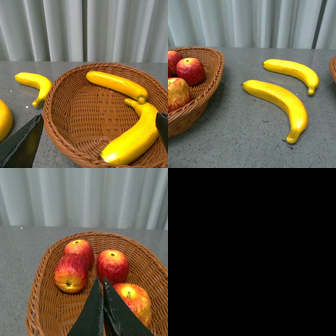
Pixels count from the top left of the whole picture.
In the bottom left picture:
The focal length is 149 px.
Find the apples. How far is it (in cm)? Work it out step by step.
Location: (112, 265)
Edges: (96, 267), (129, 267)
Size in pixels = 129 - 96 = 33 px
Physical size ≈ 6.5 cm
Depth = focal length × physical size / size in pixels = 149 × 6.5 / 33 = 29.3 cm
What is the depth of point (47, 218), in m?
0.621
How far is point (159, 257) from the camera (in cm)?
43.4
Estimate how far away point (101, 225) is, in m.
0.646
